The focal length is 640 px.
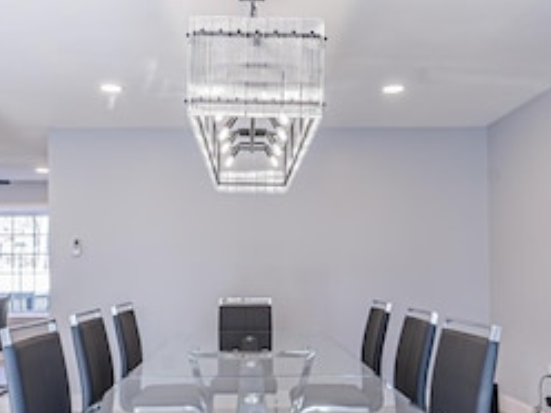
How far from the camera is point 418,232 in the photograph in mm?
5314

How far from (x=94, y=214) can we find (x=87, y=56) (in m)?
1.92

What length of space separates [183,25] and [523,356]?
328cm

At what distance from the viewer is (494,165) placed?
17.3ft

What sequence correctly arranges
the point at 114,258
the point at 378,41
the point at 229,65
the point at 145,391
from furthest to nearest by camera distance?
the point at 114,258 > the point at 378,41 > the point at 145,391 > the point at 229,65

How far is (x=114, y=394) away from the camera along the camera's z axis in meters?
2.45

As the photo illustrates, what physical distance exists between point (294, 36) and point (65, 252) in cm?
347

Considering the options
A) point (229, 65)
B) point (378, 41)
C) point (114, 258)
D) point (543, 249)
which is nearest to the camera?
point (229, 65)

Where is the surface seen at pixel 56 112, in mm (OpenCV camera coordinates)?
(-1583, -661, 4681)

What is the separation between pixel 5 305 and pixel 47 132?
228cm

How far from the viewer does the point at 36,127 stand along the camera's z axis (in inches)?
204

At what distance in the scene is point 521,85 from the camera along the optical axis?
166 inches

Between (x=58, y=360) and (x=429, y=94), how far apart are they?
303 centimetres

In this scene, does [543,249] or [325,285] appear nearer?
[543,249]

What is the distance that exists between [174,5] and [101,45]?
0.65 meters

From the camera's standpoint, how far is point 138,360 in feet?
11.3

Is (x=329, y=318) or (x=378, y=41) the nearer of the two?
(x=378, y=41)

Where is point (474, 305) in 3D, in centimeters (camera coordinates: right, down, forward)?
(162, 83, 528)

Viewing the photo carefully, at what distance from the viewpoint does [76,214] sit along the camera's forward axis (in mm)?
5144

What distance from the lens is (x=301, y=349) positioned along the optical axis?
3508 mm

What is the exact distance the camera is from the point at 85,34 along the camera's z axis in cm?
318

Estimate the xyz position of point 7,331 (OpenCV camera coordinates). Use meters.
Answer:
(-0.80, 0.38, 1.85)

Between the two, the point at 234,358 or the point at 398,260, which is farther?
the point at 398,260
